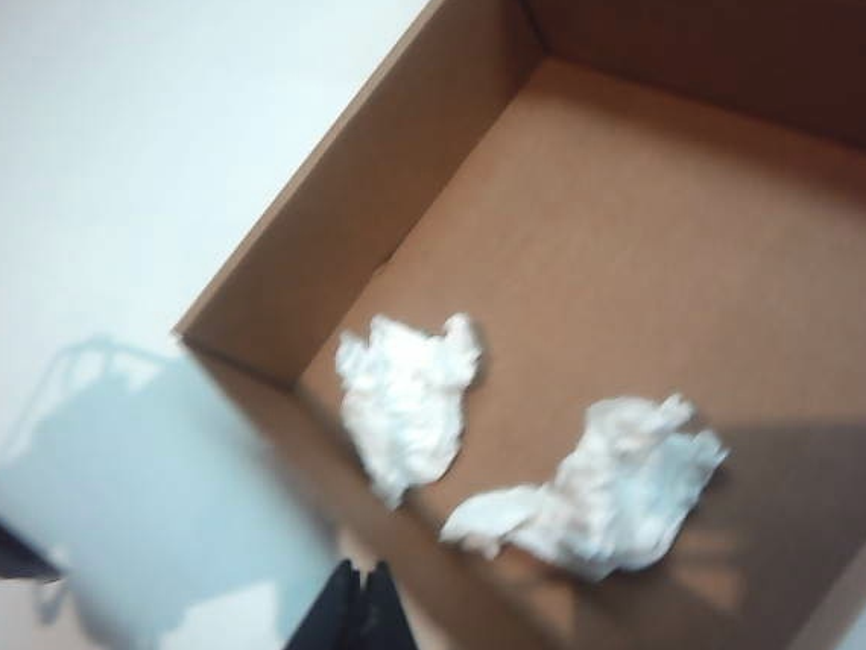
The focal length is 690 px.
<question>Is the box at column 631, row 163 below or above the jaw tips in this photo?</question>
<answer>In the photo, the box at column 631, row 163 is above the jaw tips.</answer>
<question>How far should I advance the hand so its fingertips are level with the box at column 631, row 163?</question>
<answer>Something like 18.3 centimetres.</answer>
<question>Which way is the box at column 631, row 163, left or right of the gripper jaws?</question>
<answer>Right, as far as I can tell.</answer>
